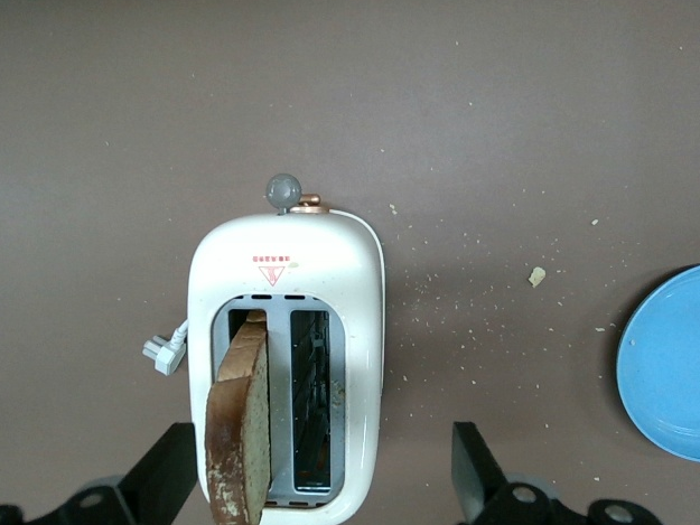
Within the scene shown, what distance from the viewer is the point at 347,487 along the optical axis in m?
0.292

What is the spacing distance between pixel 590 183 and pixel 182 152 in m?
0.402

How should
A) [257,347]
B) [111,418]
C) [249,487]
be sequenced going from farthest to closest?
[111,418] → [257,347] → [249,487]

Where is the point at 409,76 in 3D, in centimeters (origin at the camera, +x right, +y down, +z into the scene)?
(5.7, -17.7, 41.4)

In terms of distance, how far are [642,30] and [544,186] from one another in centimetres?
16.1

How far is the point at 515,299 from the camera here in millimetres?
431

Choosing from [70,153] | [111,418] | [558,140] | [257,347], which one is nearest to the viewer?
[257,347]

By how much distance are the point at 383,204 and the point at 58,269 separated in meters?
0.351

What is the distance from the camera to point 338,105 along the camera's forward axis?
42.1cm

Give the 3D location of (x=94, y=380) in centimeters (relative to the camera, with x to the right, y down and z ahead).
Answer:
(-28.0, 12.9, 47.3)

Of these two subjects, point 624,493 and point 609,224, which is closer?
point 609,224

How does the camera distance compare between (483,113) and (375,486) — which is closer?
(483,113)

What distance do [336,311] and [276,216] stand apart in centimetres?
7.4

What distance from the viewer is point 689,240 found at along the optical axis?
412 millimetres

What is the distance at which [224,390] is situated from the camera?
229mm

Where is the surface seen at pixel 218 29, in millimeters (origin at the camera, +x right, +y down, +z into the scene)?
(-127, -226, 421)

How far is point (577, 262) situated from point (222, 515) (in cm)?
37.5

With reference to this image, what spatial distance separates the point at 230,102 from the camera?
428 millimetres

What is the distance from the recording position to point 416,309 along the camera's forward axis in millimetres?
439

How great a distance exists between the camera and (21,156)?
1.472 feet

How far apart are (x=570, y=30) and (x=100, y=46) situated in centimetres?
45.2

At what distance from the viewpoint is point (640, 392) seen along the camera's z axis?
0.425m

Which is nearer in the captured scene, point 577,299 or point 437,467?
point 577,299
